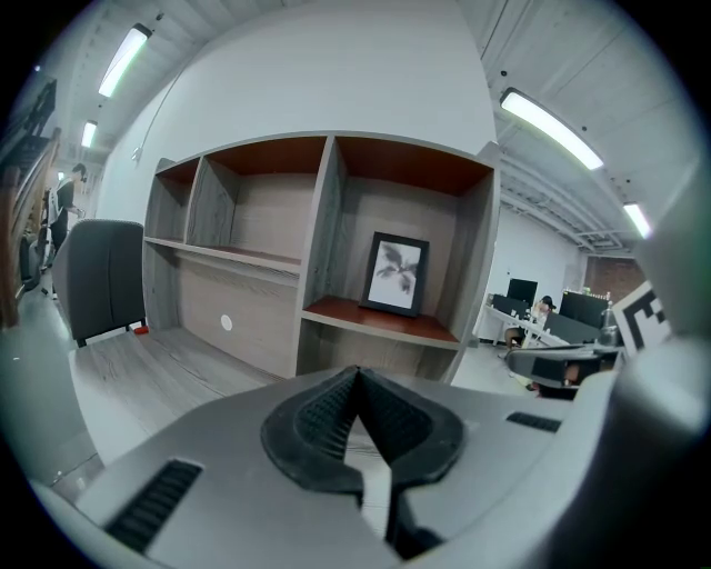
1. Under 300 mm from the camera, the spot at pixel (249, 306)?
nope
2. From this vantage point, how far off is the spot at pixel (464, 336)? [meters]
I'd estimate 0.214 m.
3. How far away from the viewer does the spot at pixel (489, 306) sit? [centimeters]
Roughly 264.9 cm.
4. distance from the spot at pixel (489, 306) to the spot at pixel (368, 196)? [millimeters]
About 3457 mm apart.
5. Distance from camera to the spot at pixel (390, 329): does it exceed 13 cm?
yep
